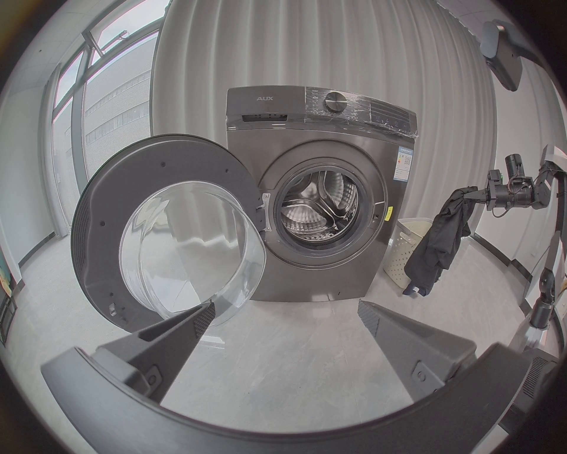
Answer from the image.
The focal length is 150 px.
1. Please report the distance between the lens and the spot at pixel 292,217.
Close to 0.802 m.
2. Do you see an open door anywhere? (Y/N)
Y
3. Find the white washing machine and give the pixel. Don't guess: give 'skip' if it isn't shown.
skip
